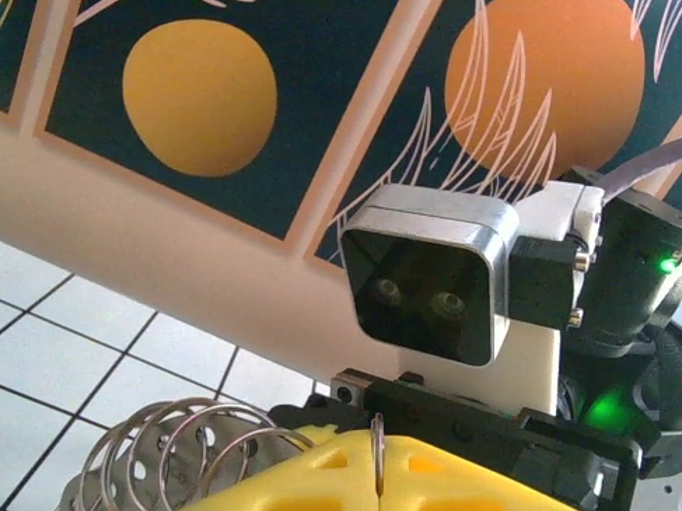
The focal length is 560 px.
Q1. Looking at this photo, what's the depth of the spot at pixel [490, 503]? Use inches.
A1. 2.7 inches

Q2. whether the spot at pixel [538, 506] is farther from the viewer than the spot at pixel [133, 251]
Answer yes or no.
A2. no

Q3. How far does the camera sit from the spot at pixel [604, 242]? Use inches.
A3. 7.7 inches

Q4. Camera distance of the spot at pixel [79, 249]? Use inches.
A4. 28.2 inches

